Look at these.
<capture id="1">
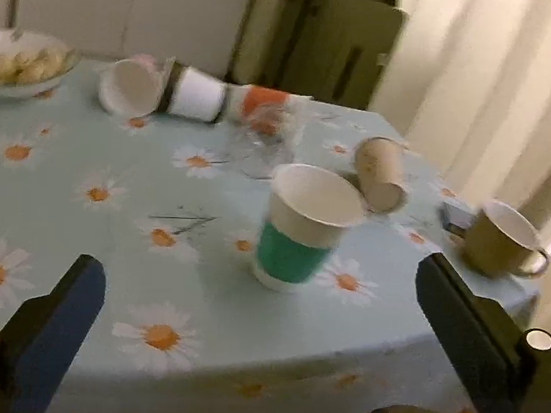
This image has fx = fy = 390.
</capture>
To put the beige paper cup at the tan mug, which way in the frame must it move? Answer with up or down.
down
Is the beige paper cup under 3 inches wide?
yes
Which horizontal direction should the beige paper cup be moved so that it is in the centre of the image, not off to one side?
left
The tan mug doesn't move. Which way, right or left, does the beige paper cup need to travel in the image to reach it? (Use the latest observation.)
right
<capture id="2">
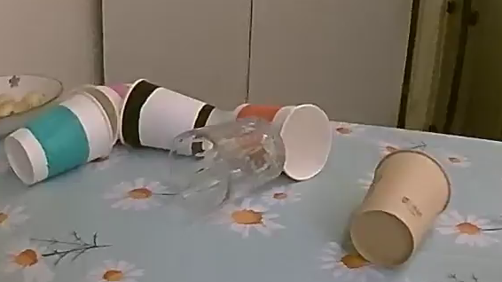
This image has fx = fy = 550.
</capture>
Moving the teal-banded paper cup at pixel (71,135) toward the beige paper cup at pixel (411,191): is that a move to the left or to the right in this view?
right
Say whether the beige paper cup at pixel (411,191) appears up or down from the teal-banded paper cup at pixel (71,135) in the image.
down
